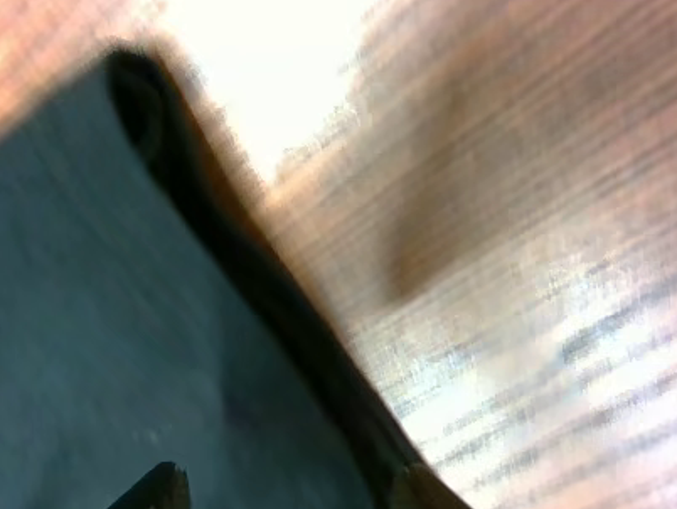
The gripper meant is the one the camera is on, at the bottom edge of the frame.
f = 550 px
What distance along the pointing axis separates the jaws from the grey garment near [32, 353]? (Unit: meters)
0.057
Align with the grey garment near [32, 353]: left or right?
left
